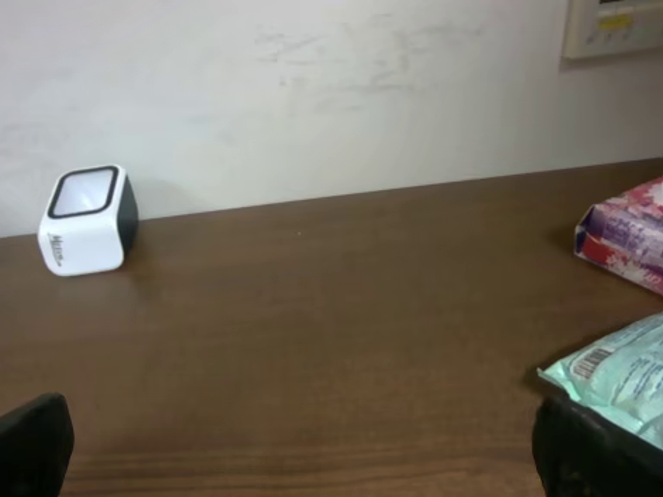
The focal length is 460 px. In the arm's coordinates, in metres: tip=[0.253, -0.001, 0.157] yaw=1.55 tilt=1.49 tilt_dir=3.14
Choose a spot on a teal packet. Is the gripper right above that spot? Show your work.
Teal packet: pixel (642, 375)
Going straight down, the gripper lands: below the image
Offset right in the image: about 0.176 m
Offset up in the image: about 0.122 m
Image right, in the arm's axes = (cos(yaw), sin(yaw)) = (cos(1.55), sin(1.55)) = (0.021, 1.000)
Image up, in the arm's axes = (-sin(yaw), cos(yaw)) = (-1.000, 0.021)
Move = offset right * image right + offset up * image up = 0.176 * (0.021, 1.000) + 0.122 * (-1.000, 0.021) = (-0.118, 0.179) m
Goal = tip + move = (0.253, -0.001) + (-0.118, 0.179) = (0.135, 0.178) m
Length of the move = sqrt((-0.118)^2 + 0.179^2) = 0.214 m
Lined up (within 0.02 m)? 0.214 >= 0.02, so no
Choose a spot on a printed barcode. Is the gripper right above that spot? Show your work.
Printed barcode: pixel (586, 366)
Going straight down, the gripper lands: below the image
Offset right in the image: about 0.157 m
Offset up in the image: about 0.141 m
Image right, in the arm's axes = (cos(yaw), sin(yaw)) = (cos(1.55), sin(1.55)) = (0.021, 1.000)
Image up, in the arm's axes = (-sin(yaw), cos(yaw)) = (-1.000, 0.021)
Move = offset right * image right + offset up * image up = 0.157 * (0.021, 1.000) + 0.141 * (-1.000, 0.021) = (-0.138, 0.160) m
Goal = tip + move = (0.253, -0.001) + (-0.138, 0.160) = (0.115, 0.159) m
Length of the move = sqrt((-0.138)^2 + 0.160^2) = 0.211 m
Lined up (within 0.02 m)? 0.211 >= 0.02, so no
